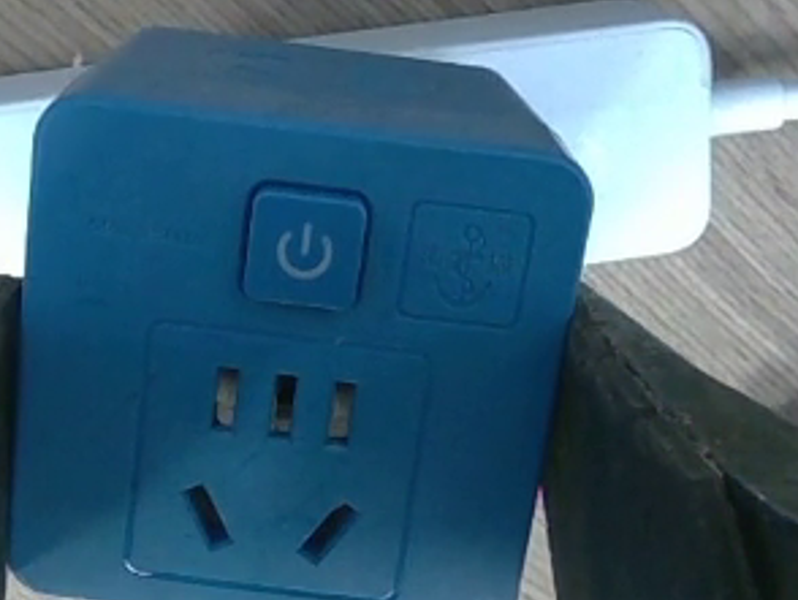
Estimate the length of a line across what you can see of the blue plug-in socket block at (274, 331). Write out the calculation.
Physical size ≈ 5.7 cm
Endpoints: (23, 300), (556, 367)
Size in pixels = √((556 - 23)² + (367 - 300)²) = 537 px
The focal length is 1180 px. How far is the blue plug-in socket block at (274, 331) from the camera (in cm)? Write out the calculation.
Depth = focal length · physical size / size in pixels = 1180 · 5.7 / 537 = 12.5 cm
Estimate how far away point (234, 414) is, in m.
0.126
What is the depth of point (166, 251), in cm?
12.2
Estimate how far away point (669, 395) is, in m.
0.103
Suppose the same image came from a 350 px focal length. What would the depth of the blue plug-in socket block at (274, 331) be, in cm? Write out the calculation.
Depth = focal length · physical size / size in pixels = 350 · 5.7 / 537 = 3.7 cm
